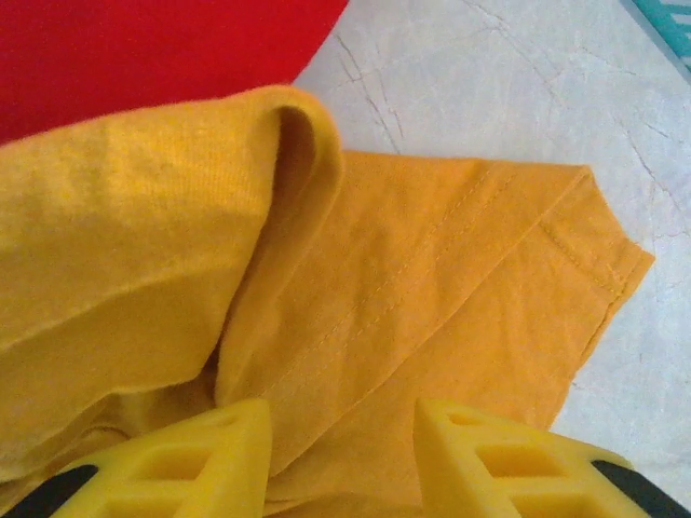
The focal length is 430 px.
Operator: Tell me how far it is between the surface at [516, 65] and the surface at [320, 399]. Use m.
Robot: 0.124 m.
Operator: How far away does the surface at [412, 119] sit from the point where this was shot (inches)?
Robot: 5.0 in.
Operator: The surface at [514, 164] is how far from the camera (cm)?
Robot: 14.0 cm.
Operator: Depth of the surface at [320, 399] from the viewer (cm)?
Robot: 11.2 cm.
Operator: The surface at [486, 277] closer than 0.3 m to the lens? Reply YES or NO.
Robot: YES.
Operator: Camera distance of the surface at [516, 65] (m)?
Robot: 0.141 m.
